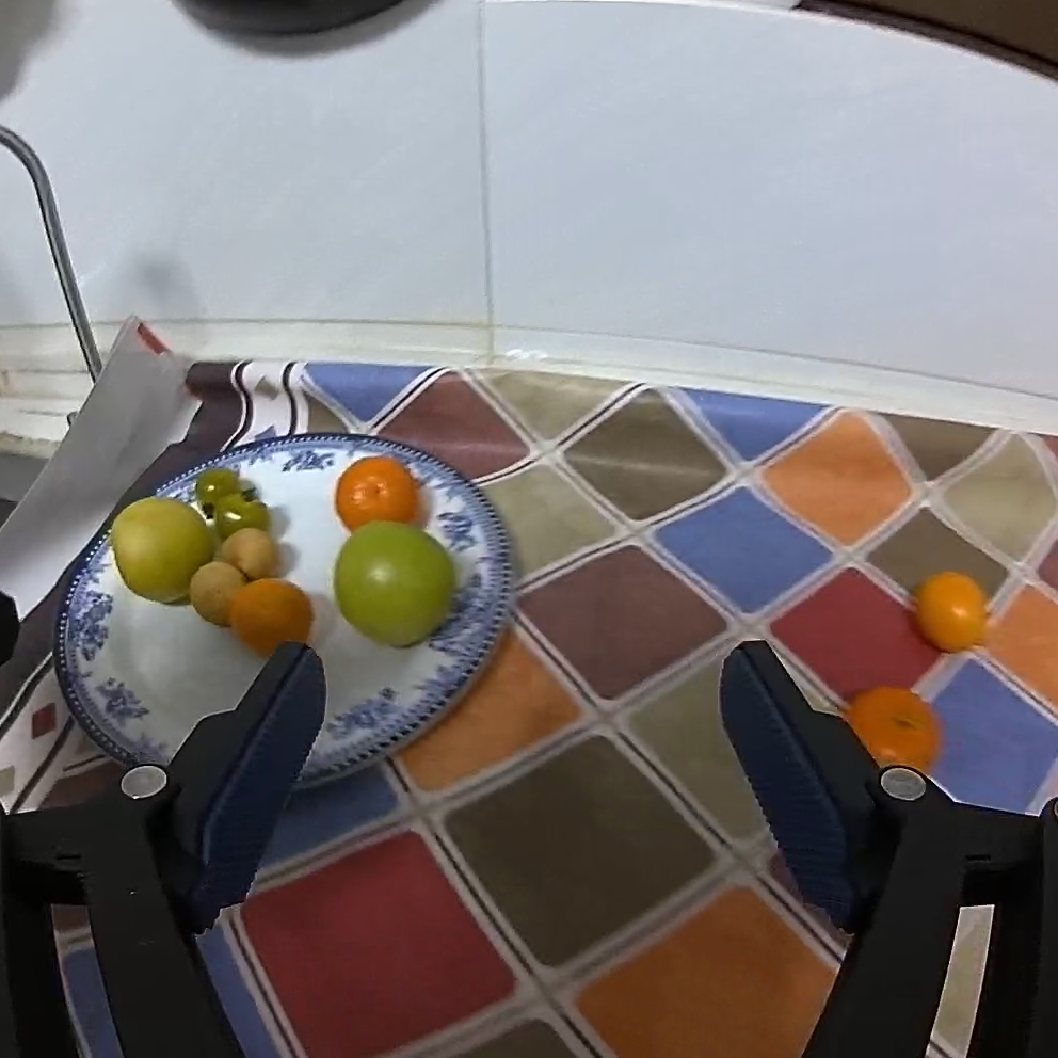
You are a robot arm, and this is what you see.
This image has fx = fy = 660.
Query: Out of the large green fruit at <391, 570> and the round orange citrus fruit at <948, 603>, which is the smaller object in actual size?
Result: round orange citrus fruit
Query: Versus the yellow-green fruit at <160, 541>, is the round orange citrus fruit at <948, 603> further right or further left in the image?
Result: right
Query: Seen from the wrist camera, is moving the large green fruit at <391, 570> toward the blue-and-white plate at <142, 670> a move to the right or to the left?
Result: left
